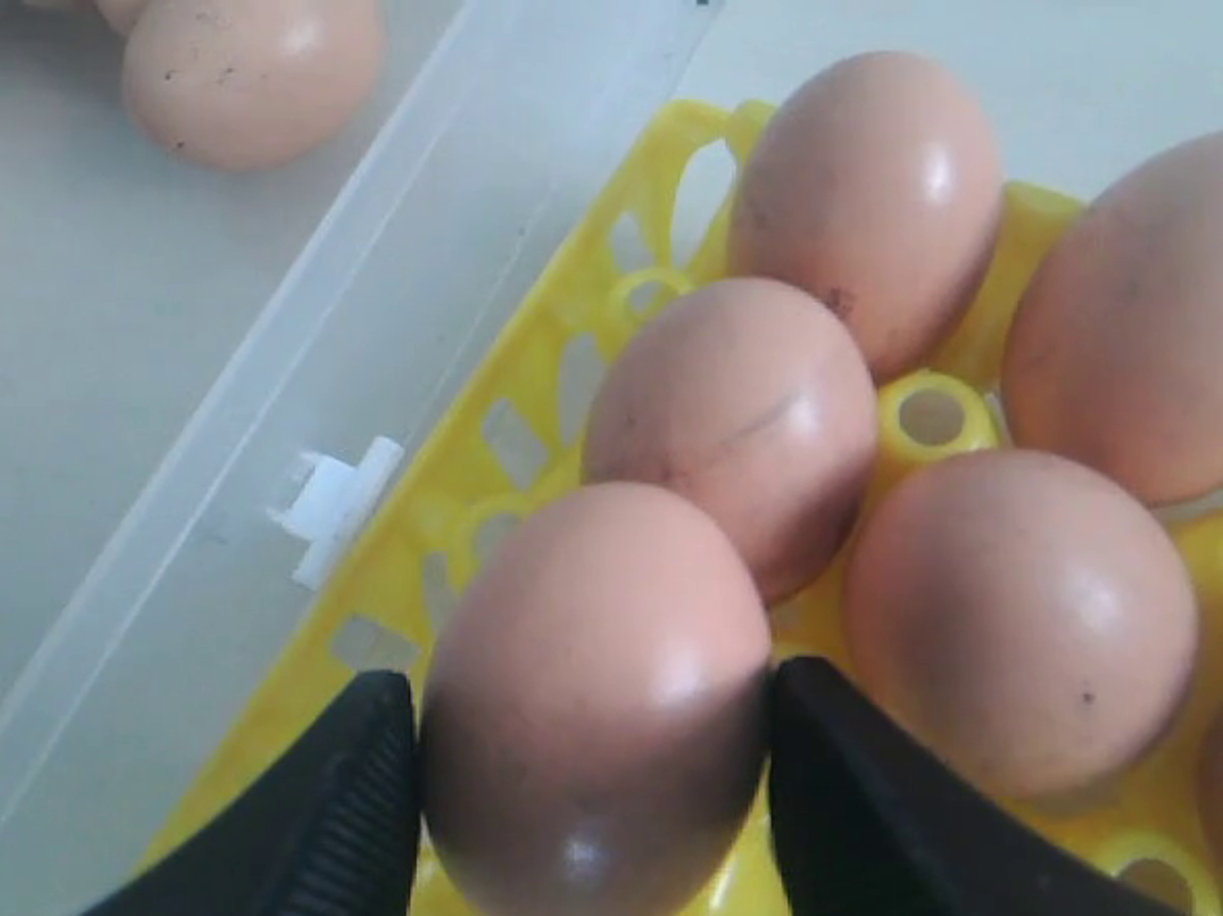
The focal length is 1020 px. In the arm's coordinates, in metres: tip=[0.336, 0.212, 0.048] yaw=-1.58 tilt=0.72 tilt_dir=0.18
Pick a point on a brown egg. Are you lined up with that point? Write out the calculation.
Brown egg: at (595, 622)
Where the gripper would land, going straight down: (590, 744)
Error right in the image ≈ 0.003 m
Error up in the image ≈ 0.011 m
Image right, in the arm's axes = (cos(yaw), sin(yaw)) = (cos(-1.58), sin(-1.58)) = (-0.009, -1.000)
Image up, in the arm's axes = (-sin(yaw), cos(yaw)) = (1.000, -0.009)
Move = error right × image right + error up × image up = 0.003 × (-0.009, -1.000) + 0.011 × (1.000, -0.009) = (0.011, -0.003) m
New position = tip + move = (0.336, 0.212) + (0.011, -0.003) = (0.347, 0.209) m
Distance to move = √(0.011² + (-0.003)²) = 0.011 m
Lined up (within 0.02 m)? 0.011 < 0.02, so yes
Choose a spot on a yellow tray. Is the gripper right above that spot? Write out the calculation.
Yellow tray: at (463, 546)
Where the gripper would land, going straight down: (590, 744)
Error right in the image ≈ -0.023 m
Error up in the image ≈ 0.032 m
Image right, in the arm's axes = (cos(yaw), sin(yaw)) = (cos(-1.58), sin(-1.58)) = (-0.009, -1.000)
Image up, in the arm's axes = (-sin(yaw), cos(yaw)) = (1.000, -0.009)
Move = error right × image right + error up × image up = -0.023 × (-0.009, -1.000) + 0.032 × (1.000, -0.009) = (0.032, 0.023) m
New position = tip + move = (0.336, 0.212) + (0.032, 0.023) = (0.368, 0.235) m
Distance to move = √(0.032² + 0.023²) = 0.039 m
Lined up (within 0.02 m)? 0.039 ≥ 0.02, so no
